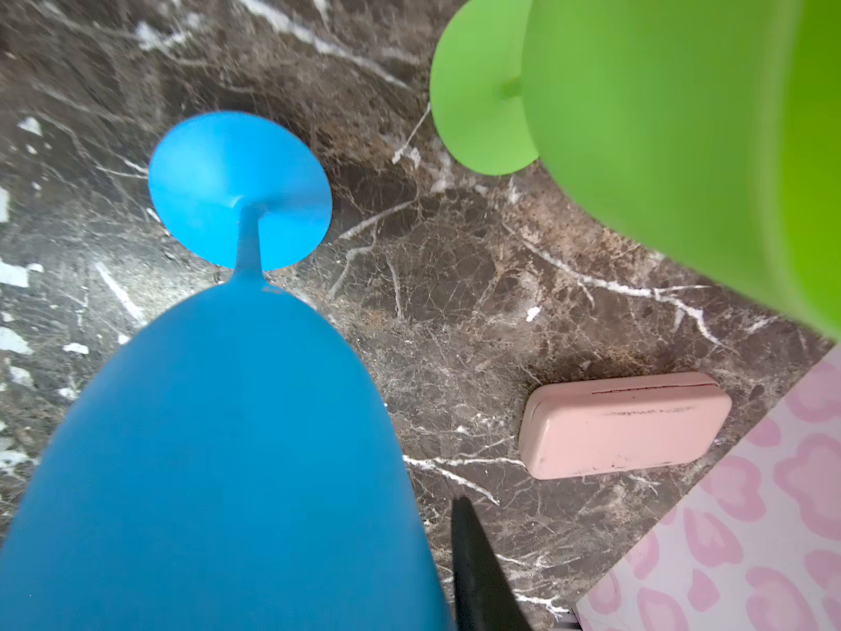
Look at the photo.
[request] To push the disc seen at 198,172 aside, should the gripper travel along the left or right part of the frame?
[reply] left
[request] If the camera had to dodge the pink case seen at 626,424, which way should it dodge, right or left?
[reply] left
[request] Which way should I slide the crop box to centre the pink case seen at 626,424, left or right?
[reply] right
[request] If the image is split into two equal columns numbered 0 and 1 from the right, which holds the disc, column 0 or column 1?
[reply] column 1
